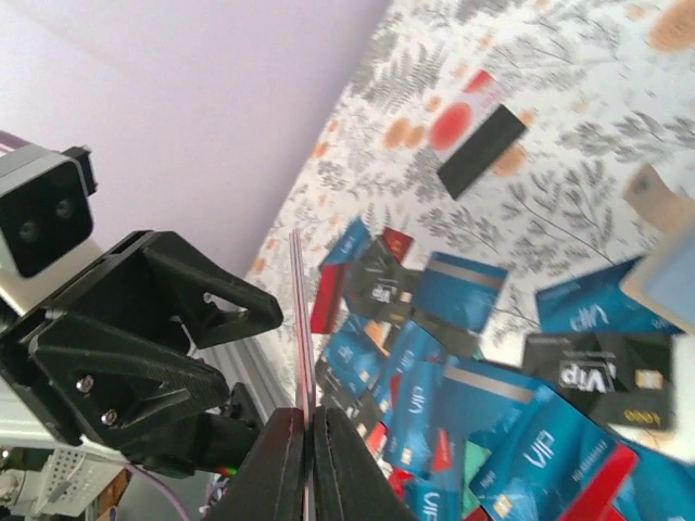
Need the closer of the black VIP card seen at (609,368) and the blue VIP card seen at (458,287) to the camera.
The nearer to the camera, of the black VIP card seen at (609,368) and the blue VIP card seen at (458,287), is the black VIP card.

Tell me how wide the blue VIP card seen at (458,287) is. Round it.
Edge to edge, the blue VIP card seen at (458,287) spans 5 centimetres.

